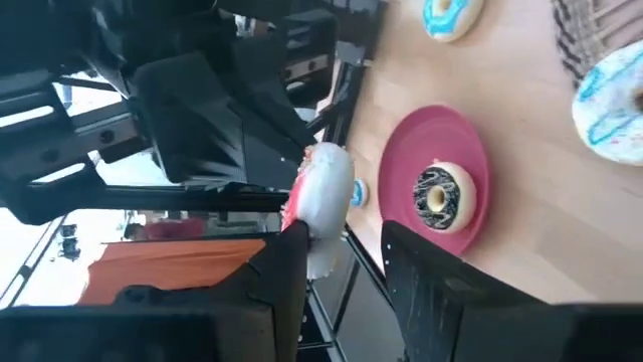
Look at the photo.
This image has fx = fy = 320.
**How far to the left or right of where the gripper is pointing is the red plate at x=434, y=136?
Options: right 0.139 metres | left 0.139 metres**
right 0.139 metres

**Along the approach direction, how far must the gripper still advance to reach the chocolate donut at x=443, y=187?
Options: 0.160 metres | 0.251 metres**
0.251 metres

**Looking at the image, is the white donut at x=443, y=30 situated on the gripper's left or right?
Options: right | left**
right

**Does the chocolate donut at x=443, y=187 appear on the right-hand side relative to the gripper?
Options: No | Yes**
Yes

